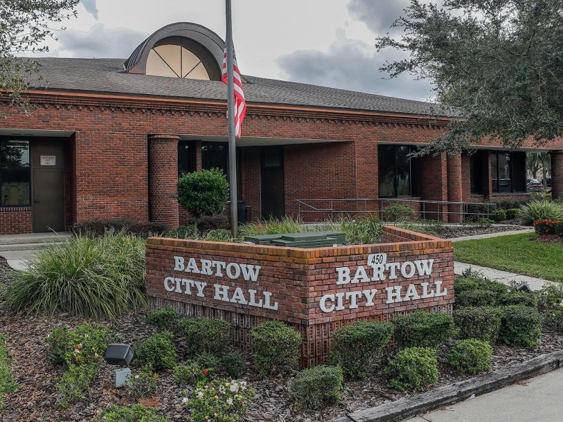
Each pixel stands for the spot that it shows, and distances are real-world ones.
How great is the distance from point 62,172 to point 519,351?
13.2 m

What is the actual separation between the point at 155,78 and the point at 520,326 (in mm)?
15437

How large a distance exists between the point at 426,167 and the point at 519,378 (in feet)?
54.2

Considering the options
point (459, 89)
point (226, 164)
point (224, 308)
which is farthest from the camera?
point (226, 164)

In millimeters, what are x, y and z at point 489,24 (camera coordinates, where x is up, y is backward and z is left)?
(5014, -13648, -5521)

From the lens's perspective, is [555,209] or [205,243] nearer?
[205,243]

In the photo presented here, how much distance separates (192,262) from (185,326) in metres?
0.91

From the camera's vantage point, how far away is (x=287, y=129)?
16.7m

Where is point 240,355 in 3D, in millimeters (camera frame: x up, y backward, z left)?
(-1462, -5163, 431)

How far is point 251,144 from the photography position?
725 inches

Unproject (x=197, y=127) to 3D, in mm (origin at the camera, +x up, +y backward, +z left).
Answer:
(2600, -15079, 2614)

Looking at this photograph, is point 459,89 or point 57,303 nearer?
point 57,303

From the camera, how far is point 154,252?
254 inches

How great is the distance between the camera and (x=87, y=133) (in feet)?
43.6

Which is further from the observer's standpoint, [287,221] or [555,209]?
[555,209]

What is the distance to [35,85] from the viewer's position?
41.0 feet

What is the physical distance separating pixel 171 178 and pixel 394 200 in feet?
28.7

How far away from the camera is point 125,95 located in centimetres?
1355

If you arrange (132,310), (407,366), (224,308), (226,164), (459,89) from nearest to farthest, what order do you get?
1. (407,366)
2. (224,308)
3. (132,310)
4. (459,89)
5. (226,164)

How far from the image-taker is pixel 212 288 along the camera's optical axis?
5.82 meters

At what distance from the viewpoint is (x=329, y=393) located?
4.35 meters

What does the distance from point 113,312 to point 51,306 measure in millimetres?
838

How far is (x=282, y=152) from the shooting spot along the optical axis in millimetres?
19110
